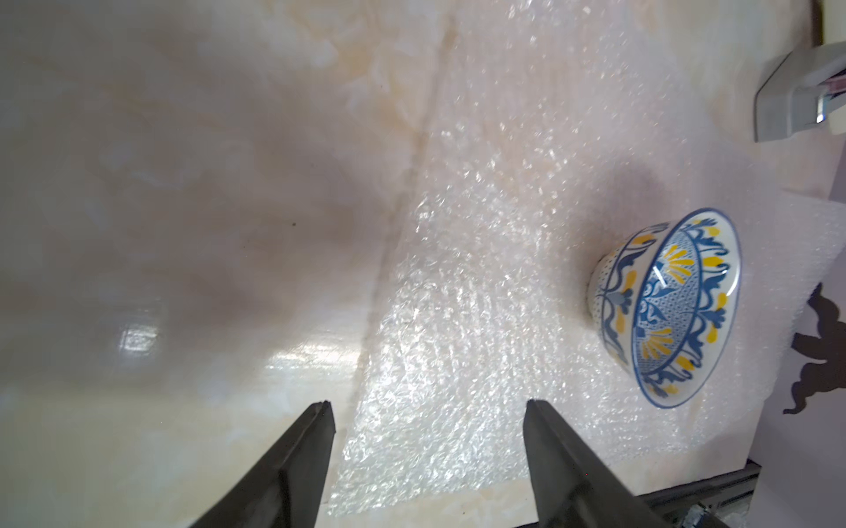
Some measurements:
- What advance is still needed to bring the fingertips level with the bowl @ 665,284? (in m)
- Roughly 0.134 m.
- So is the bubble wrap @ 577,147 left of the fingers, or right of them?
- Right.
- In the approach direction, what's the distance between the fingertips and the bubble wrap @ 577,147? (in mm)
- Roughly 134 mm.
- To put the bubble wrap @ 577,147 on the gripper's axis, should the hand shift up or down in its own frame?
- Up.
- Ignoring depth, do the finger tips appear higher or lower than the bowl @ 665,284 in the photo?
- Lower.
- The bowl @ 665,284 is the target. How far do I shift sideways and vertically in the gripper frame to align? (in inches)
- Right 7.4 in and down 1.4 in.
